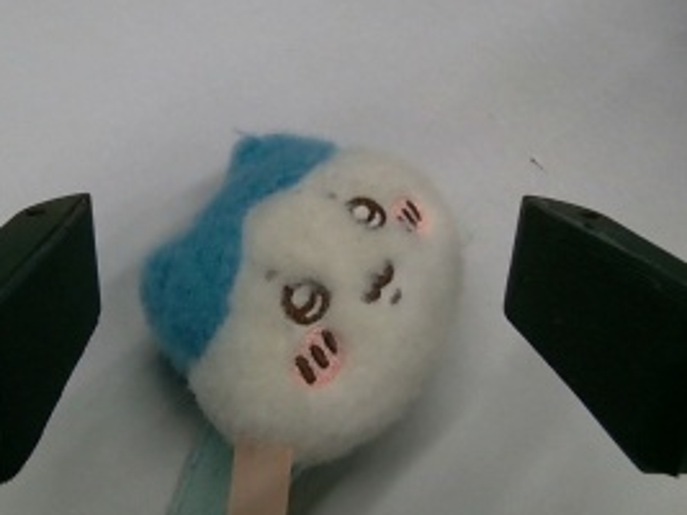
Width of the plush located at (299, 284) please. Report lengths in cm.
about 5.1 centimetres
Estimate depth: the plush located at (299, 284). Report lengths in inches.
about 3.7 inches
